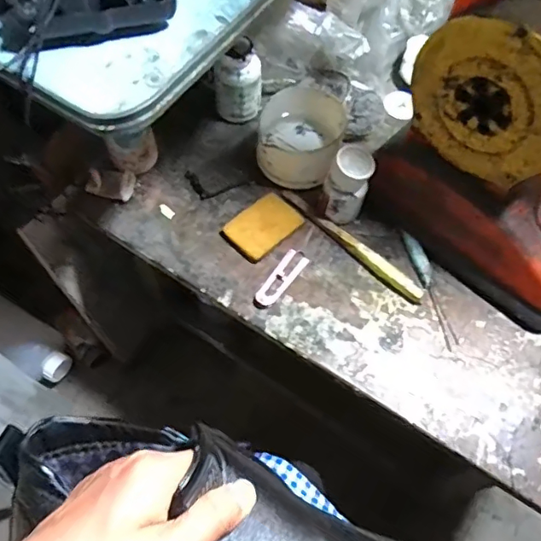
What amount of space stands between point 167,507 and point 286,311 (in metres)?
0.277

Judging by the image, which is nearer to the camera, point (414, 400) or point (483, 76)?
point (483, 76)

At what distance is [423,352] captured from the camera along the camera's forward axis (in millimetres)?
479

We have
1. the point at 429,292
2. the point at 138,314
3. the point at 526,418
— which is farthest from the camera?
the point at 138,314

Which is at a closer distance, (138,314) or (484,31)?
(484,31)

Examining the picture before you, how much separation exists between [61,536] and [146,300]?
63.6 centimetres

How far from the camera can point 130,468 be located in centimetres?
23.2

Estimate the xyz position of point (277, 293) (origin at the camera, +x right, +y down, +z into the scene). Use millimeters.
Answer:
(7, 22, 495)

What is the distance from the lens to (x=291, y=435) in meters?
0.834

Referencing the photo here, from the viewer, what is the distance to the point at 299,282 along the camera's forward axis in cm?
50.5

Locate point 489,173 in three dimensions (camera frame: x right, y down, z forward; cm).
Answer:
(18.4, -8.1, 43.4)

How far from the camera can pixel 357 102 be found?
60.0cm

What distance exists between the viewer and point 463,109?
41.3 cm

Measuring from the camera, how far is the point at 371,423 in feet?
2.314

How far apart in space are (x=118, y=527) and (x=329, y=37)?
501mm

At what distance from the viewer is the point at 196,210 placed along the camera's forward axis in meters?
0.538

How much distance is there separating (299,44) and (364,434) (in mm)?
512

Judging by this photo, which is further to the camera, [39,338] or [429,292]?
[39,338]

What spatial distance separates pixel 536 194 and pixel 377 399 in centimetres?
22.7

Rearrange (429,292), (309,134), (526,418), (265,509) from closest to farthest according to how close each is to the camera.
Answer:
(265,509), (526,418), (429,292), (309,134)

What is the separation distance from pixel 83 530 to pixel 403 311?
1.175 feet

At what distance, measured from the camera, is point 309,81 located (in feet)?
1.989

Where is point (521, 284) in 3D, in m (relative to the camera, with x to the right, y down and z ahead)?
(0.226, 0.013, 0.464)
